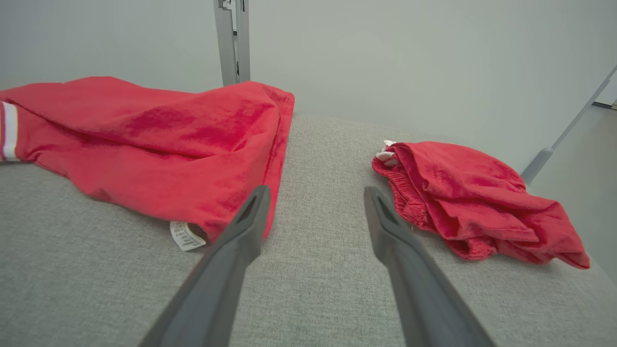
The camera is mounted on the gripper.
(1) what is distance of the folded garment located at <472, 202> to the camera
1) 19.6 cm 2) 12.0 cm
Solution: 1)
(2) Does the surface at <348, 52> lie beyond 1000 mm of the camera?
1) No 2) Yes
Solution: 1)
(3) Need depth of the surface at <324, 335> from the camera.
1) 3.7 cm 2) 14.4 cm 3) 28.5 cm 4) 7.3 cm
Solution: 2)
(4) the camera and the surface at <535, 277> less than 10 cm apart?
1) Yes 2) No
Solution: 2)
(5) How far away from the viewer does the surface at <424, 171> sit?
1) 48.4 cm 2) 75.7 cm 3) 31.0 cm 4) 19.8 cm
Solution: 4)
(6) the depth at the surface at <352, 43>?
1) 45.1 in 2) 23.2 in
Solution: 2)
